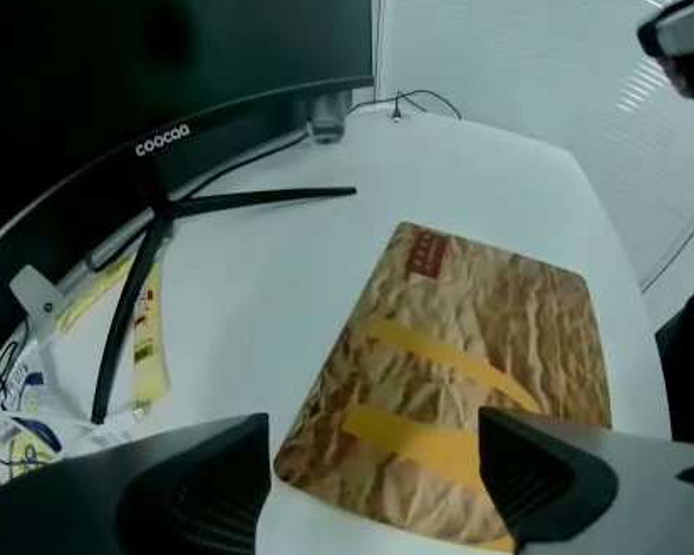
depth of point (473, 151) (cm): 42.2
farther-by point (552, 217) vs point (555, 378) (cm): 13.7
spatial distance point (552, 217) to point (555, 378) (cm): 24.2
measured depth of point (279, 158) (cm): 39.4
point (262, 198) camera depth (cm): 27.0
